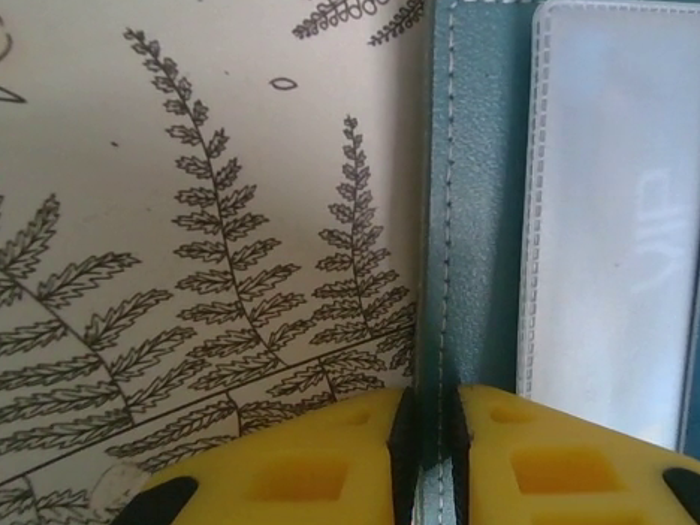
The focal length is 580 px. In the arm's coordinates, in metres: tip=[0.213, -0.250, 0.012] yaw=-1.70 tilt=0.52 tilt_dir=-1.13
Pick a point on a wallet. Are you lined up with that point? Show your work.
Wallet: at (476, 211)
Spot straight below the gripper: (429, 410)
Error right in the picture ~ 0.007 m
Error up in the picture ~ 0.033 m
Picture right, in the arm's axes = (cos(yaw), sin(yaw)) = (cos(-1.70), sin(-1.70)) = (-0.129, -0.992)
Picture up, in the arm's axes = (-sin(yaw), cos(yaw)) = (0.992, -0.129)
Move = error right * picture right + error up * picture up = 0.007 * (-0.129, -0.992) + 0.033 * (0.992, -0.129) = (0.032, -0.011) m
Goal = tip + move = (0.213, -0.250) + (0.032, -0.011) = (0.245, -0.261) m
Distance to move = sqrt(0.032**2 + (-0.011)**2) = 0.034 m
Lined up (within 0.02 m)? 0.034 >= 0.02, so no
